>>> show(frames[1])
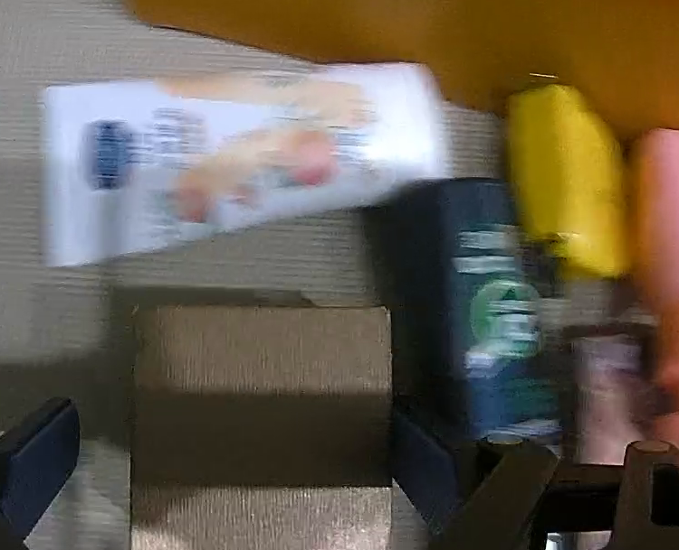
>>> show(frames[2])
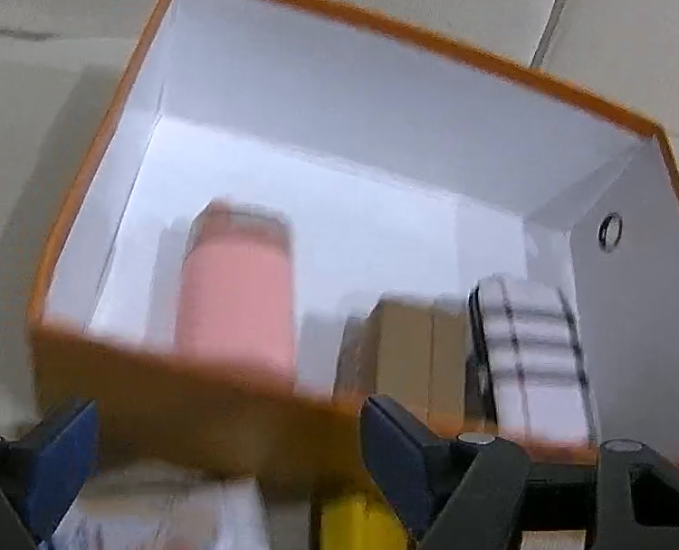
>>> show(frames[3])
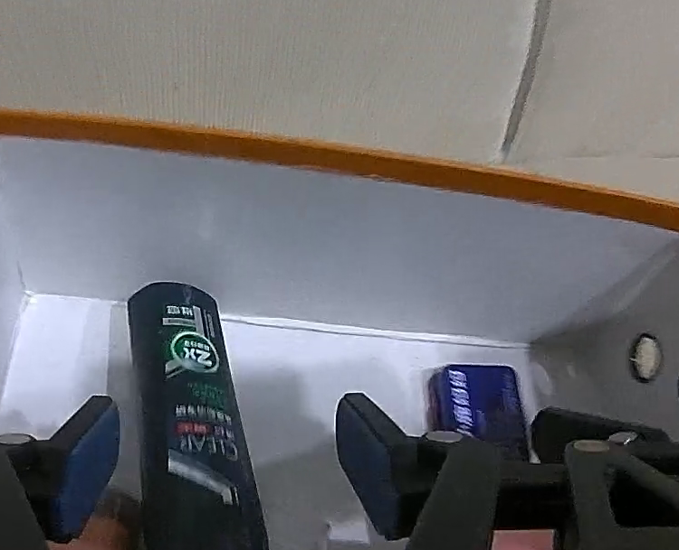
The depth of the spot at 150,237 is 26.0 centimeters.
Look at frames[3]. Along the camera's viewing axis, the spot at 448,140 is 46.8 centimeters out.
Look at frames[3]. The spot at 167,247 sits 26.5 centimeters from the camera.
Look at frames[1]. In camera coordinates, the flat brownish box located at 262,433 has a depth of 12.4 centimeters.
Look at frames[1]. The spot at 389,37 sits 18.0 centimeters from the camera.
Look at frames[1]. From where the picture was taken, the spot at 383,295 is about 19.0 centimeters away.
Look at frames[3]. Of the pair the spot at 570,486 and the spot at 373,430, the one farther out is the spot at 373,430.
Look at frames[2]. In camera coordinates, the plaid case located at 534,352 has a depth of 30.5 centimeters.
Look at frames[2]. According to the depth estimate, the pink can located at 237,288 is 29.3 centimeters from the camera.
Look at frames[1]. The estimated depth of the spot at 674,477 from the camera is 8.8 centimeters.
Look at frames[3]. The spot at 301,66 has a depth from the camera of 39.7 centimeters.
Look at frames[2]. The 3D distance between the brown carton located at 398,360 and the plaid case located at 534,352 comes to 6.7 centimeters.
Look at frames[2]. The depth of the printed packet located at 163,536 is 25.4 centimeters.
